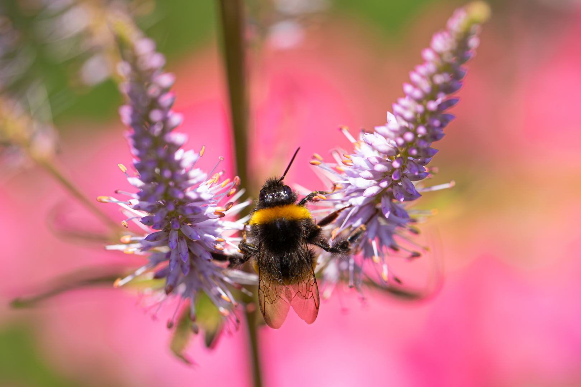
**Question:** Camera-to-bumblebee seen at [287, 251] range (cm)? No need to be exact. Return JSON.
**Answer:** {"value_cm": 6}

